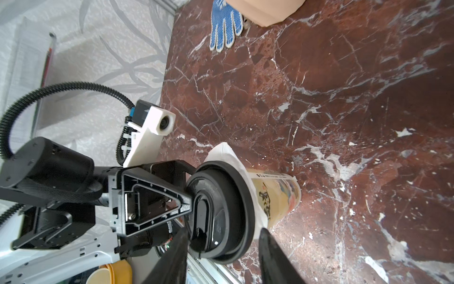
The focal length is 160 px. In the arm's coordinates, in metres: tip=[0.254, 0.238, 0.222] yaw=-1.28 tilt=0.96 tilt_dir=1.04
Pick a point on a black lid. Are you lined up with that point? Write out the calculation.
Black lid: pixel (220, 211)
Where the gripper would land if lowered vertically: (265, 218)
Gap right in the image ≈ -0.028 m
Gap up in the image ≈ 0.003 m
Image right, in the arm's axes = (cos(yaw), sin(yaw)) = (cos(-1.28), sin(-1.28)) = (0.287, -0.958)
Image up, in the arm's axes = (-sin(yaw), cos(yaw)) = (0.958, 0.287)
Move = gap right × image right + gap up × image up = -0.028 × (0.287, -0.958) + 0.003 × (0.958, 0.287) = (-0.005, 0.028) m
New position = tip + move = (0.254, 0.238) + (-0.005, 0.028) = (0.249, 0.266) m
Length of the move = √((-0.005)² + 0.028²) = 0.028 m
Lined up (within 0.02 m)? 0.028 ≥ 0.02, so no
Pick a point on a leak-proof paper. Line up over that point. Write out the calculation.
Leak-proof paper: pixel (220, 149)
Where the gripper would land if lowered vertically: (265, 218)
Gap right in the image ≈ -0.049 m
Gap up in the image ≈ 0.056 m
Image right, in the arm's axes = (cos(yaw), sin(yaw)) = (cos(-1.28), sin(-1.28)) = (0.287, -0.958)
Image up, in the arm's axes = (-sin(yaw), cos(yaw)) = (0.958, 0.287)
Move = gap right × image right + gap up × image up = -0.049 × (0.287, -0.958) + 0.056 × (0.958, 0.287) = (0.040, 0.063) m
New position = tip + move = (0.254, 0.238) + (0.040, 0.063) = (0.294, 0.301) m
Length of the move = √(0.040² + 0.063²) = 0.075 m
Lined up before the move (within 0.02 m)? 0.075 ≥ 0.02, so no
